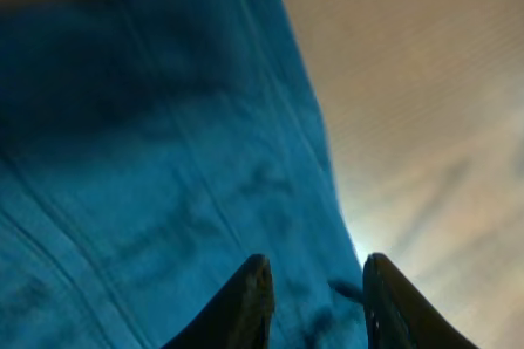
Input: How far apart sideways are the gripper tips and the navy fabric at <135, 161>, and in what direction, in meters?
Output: Left: 0.085 m
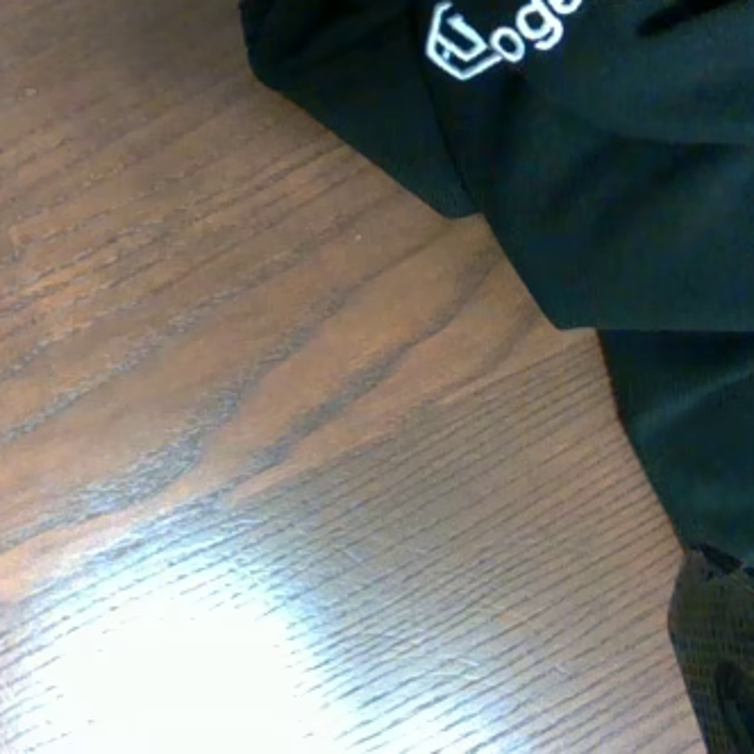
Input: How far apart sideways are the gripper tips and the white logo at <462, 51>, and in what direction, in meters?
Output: Right: 0.042 m
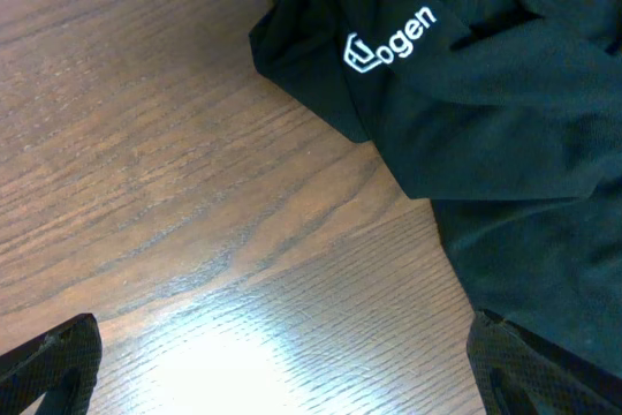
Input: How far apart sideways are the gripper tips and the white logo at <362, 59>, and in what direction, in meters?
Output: Right: 0.043 m
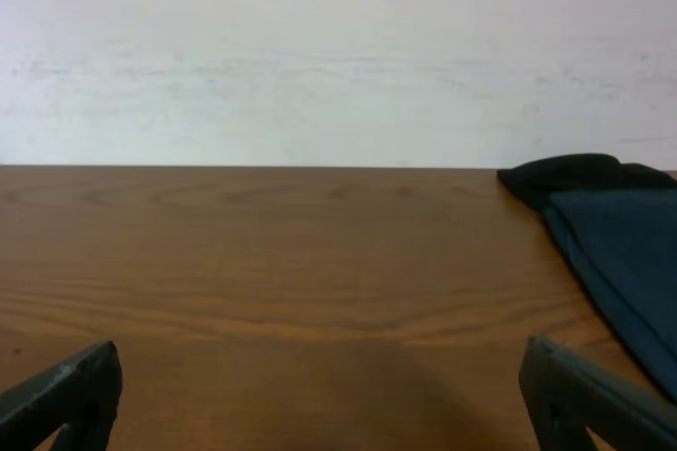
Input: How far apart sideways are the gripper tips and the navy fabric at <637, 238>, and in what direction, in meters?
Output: Right: 0.309 m
